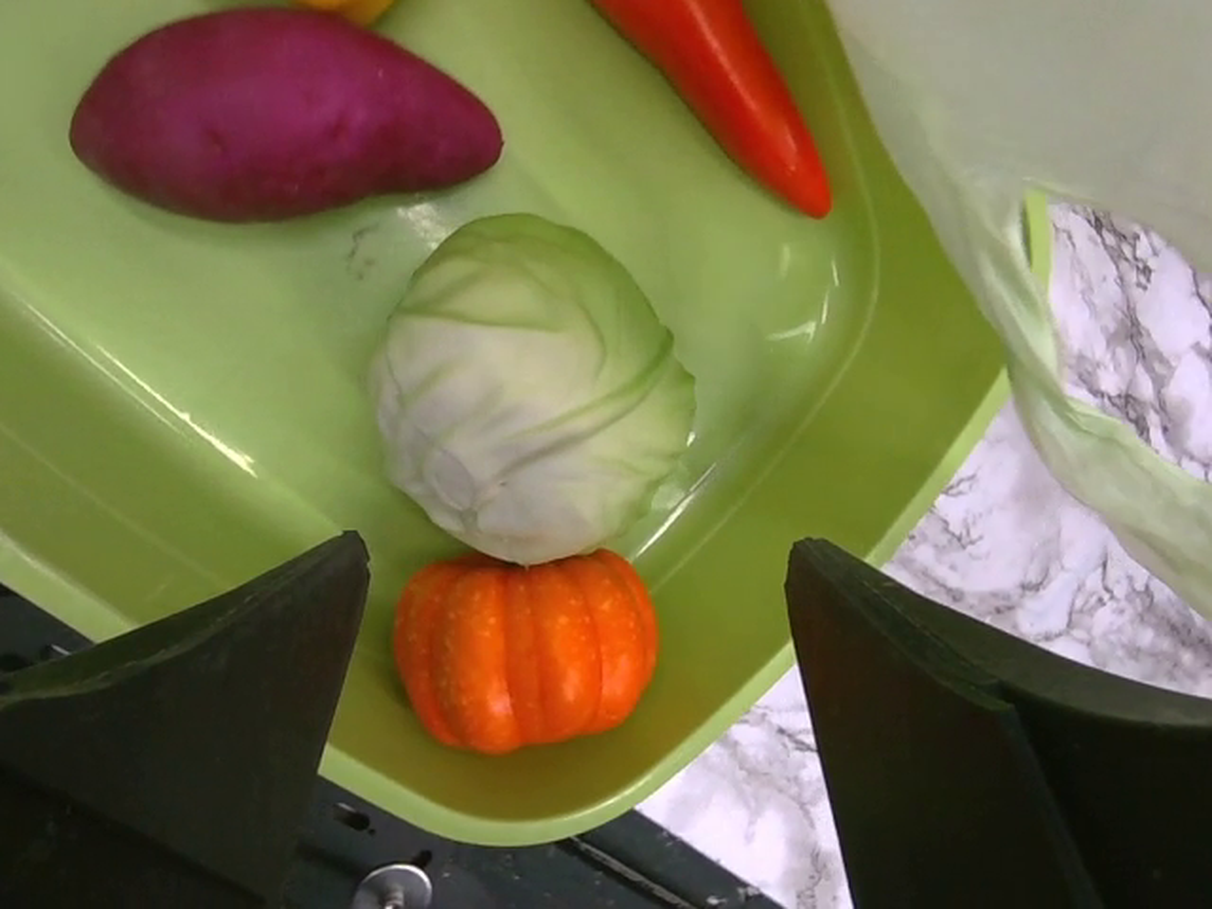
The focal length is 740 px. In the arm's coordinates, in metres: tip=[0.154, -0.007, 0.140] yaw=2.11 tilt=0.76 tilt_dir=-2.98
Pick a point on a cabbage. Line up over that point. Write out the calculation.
Cabbage: pixel (533, 389)
Going straight down, the gripper lands at: (529, 508)
Error right in the picture ≈ 0.000 m
Error up in the picture ≈ 0.030 m
Picture right, in the arm's axes = (cos(yaw), sin(yaw)) = (cos(2.11), sin(2.11)) = (-0.513, 0.858)
Picture up, in the arm's axes = (-sin(yaw), cos(yaw)) = (-0.858, -0.513)
Move = error right × picture right + error up × picture up = 0.000 × (-0.513, 0.858) + 0.030 × (-0.858, -0.513) = (-0.026, -0.015) m
Target = tip + move = (0.154, -0.007) + (-0.026, -0.015) = (0.128, -0.022) m
Distance to move = √((-0.026)² + (-0.015)²) = 0.030 m
Lined up to begin with (within 0.02 m)? 0.030 ≥ 0.02, so no
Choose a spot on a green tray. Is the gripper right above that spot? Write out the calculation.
Green tray: pixel (186, 417)
Going straight down, the gripper lands at: (529, 508)
Error right in the picture ≈ -0.092 m
Error up in the picture ≈ 0.017 m
Picture right, in the arm's axes = (cos(yaw), sin(yaw)) = (cos(2.11), sin(2.11)) = (-0.513, 0.858)
Picture up, in the arm's axes = (-sin(yaw), cos(yaw)) = (-0.858, -0.513)
Move = error right × picture right + error up × picture up = -0.092 × (-0.513, 0.858) + 0.017 × (-0.858, -0.513) = (0.033, -0.088) m
Target = tip + move = (0.154, -0.007) + (0.033, -0.088) = (0.187, -0.095) m
Distance to move = √(0.033² + (-0.088)²) = 0.094 m
Lined up (within 0.02 m)? 0.094 ≥ 0.02, so no
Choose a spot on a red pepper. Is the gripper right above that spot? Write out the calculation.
Red pepper: pixel (701, 42)
Going straight down, the gripper lands at: (529, 508)
Error right in the picture ≈ 0.074 m
Error up in the picture ≈ 0.137 m
Picture right, in the arm's axes = (cos(yaw), sin(yaw)) = (cos(2.11), sin(2.11)) = (-0.513, 0.858)
Picture up, in the arm's axes = (-sin(yaw), cos(yaw)) = (-0.858, -0.513)
Move = error right × picture right + error up × picture up = 0.074 × (-0.513, 0.858) + 0.137 × (-0.858, -0.513) = (-0.156, -0.007) m
Target = tip + move = (0.154, -0.007) + (-0.156, -0.007) = (-0.002, -0.014) m
Distance to move = √((-0.156)² + (-0.007)²) = 0.156 m
Lined up (within 0.02 m)? 0.156 ≥ 0.02, so no
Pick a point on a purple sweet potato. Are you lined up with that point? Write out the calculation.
Purple sweet potato: pixel (237, 114)
Going straight down, the gripper lands at: (529, 508)
Error right in the picture ≈ -0.065 m
Error up in the picture ≈ 0.098 m
Picture right, in the arm's axes = (cos(yaw), sin(yaw)) = (cos(2.11), sin(2.11)) = (-0.513, 0.858)
Picture up, in the arm's axes = (-sin(yaw), cos(yaw)) = (-0.858, -0.513)
Move = error right × picture right + error up × picture up = -0.065 × (-0.513, 0.858) + 0.098 × (-0.858, -0.513) = (-0.051, -0.106) m
Target = tip + move = (0.154, -0.007) + (-0.051, -0.106) = (0.103, -0.113) m
Distance to move = √((-0.051)² + (-0.106)²) = 0.118 m
Lined up (within 0.02 m)? 0.118 ≥ 0.02, so no
